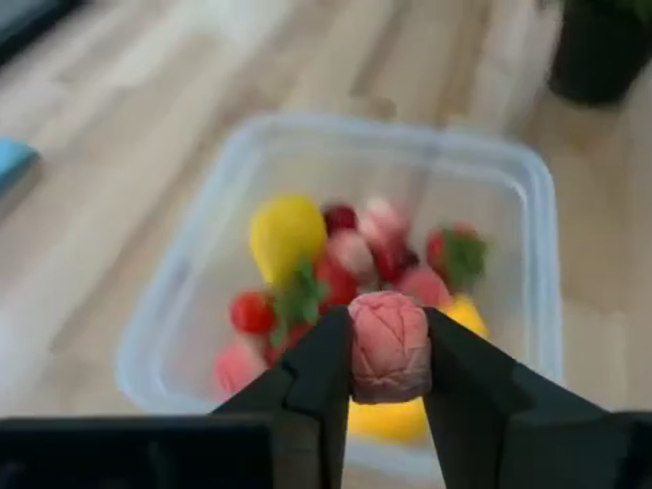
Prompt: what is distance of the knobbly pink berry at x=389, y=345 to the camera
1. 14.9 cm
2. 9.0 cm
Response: 2

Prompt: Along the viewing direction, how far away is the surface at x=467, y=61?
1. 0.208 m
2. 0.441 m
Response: 2

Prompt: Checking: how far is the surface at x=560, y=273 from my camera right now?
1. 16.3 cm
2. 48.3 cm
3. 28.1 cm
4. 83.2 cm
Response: 3

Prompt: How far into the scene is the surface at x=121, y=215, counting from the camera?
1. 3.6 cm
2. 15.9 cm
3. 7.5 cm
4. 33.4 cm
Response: 4

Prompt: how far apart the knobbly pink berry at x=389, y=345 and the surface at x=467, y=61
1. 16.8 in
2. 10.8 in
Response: 1

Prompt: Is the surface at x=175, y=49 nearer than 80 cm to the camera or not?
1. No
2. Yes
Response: 2

